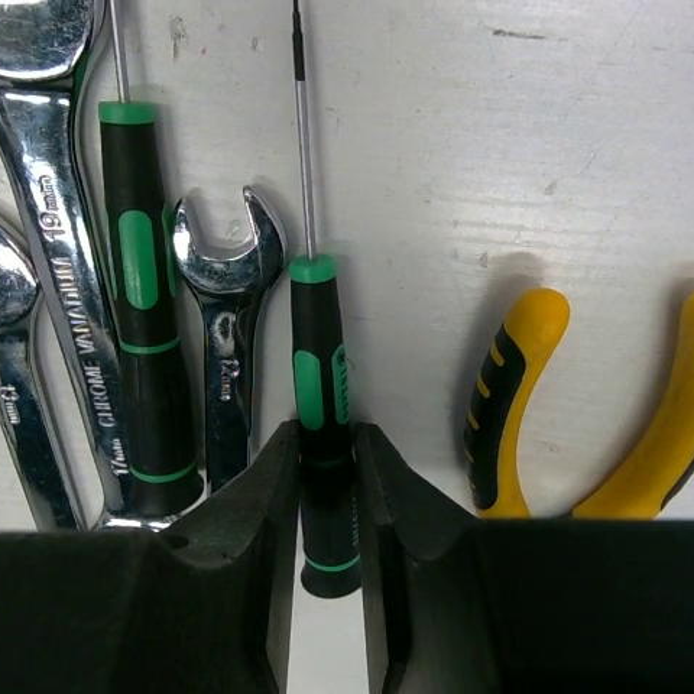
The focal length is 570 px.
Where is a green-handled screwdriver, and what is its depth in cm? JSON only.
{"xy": [330, 574], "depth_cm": 15.4}
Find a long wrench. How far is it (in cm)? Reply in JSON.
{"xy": [18, 57], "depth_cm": 10.7}
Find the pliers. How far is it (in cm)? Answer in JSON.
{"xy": [680, 434], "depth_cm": 13.1}
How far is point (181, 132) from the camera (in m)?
0.115
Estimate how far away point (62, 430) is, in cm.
15.6
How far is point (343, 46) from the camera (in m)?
0.106
